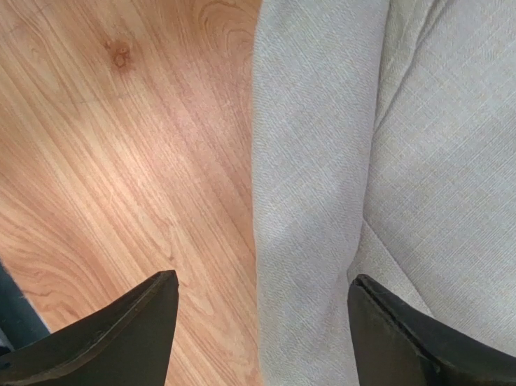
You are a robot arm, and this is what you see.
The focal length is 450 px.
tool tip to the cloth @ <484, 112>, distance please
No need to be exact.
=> It's 135 mm.
